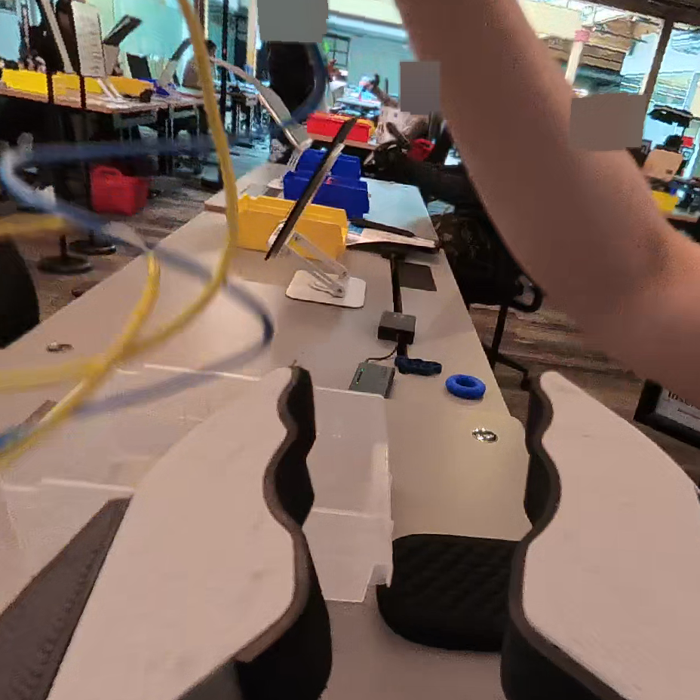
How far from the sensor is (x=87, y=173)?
4.35 meters

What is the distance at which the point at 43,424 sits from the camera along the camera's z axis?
1.743 feet

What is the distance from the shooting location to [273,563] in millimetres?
79

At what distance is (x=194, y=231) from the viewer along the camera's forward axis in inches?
68.90

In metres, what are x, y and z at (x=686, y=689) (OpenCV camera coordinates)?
(0.036, 0.036, 0.057)

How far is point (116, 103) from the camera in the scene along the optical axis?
443.0 cm

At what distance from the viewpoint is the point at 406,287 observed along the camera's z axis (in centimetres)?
155.2

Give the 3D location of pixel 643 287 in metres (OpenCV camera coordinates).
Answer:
(0.201, -0.040, 0.396)

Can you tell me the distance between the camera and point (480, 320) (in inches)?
141.75

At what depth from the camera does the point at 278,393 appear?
119 millimetres

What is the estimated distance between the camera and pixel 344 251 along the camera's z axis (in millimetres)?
1671
